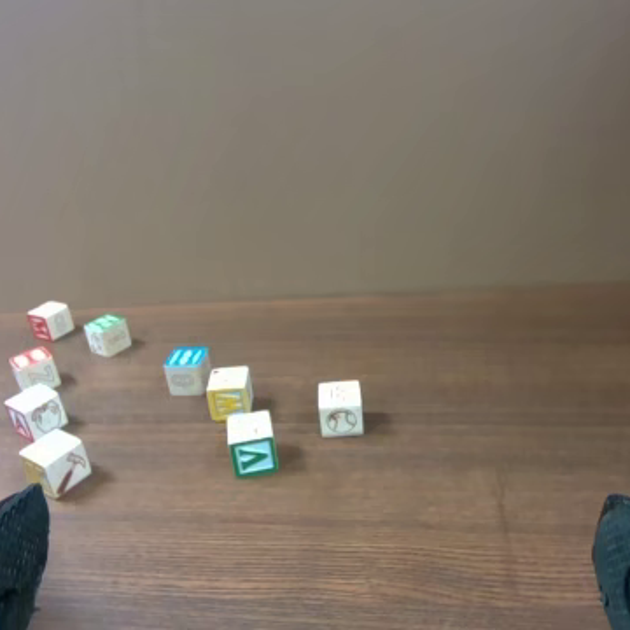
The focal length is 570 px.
- Left or right of the claw is the green-faced cube at pixel (251, 443)?
- Left
- Should the TCP slide left or right to align with the small wooden cube at pixel (56, 462)?
- Left
